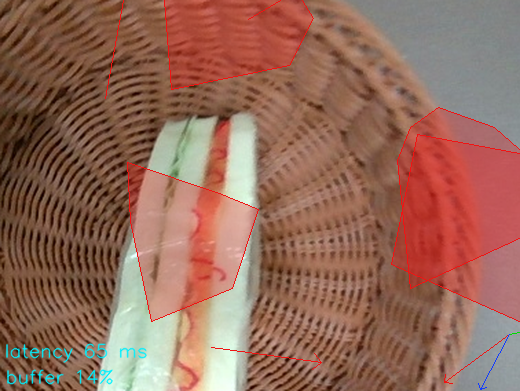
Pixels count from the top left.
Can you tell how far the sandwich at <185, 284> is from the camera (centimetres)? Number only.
20.8
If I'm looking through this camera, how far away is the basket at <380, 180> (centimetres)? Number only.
27.0
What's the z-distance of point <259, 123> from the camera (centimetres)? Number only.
27.9
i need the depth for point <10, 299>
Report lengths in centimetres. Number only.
31.0
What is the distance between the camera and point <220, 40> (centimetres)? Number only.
26.9
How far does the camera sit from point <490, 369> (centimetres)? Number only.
29.7
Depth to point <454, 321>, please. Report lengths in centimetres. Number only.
23.9
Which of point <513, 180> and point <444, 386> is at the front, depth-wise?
point <444, 386>
